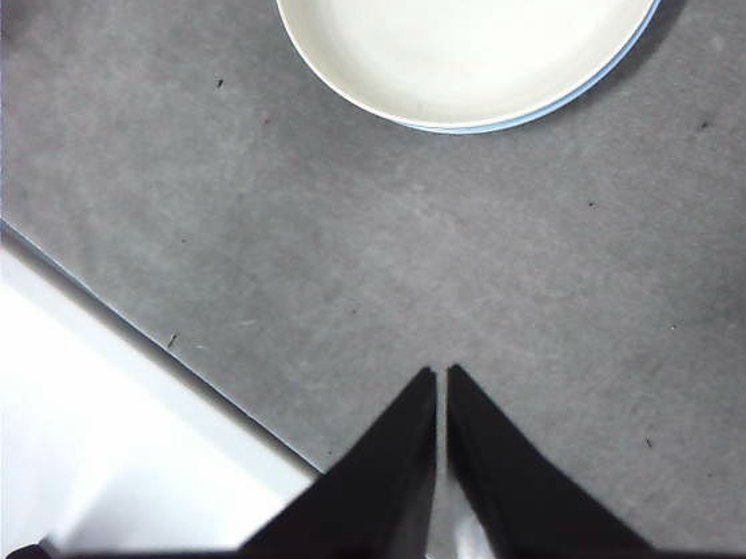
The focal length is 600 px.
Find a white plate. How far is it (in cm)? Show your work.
Position in the image: (444, 26)
Edge pixels: (286, 27), (643, 27)
Span in the image = 643 - 286 = 357 px
Actual span ~ 18.8 cm
Distance from the camera = focal length * actual span / span in the image = 600 * 18.8 / 357 = 31.6 cm
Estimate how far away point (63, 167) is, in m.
0.396
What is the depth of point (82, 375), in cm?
36.9
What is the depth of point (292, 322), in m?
0.339
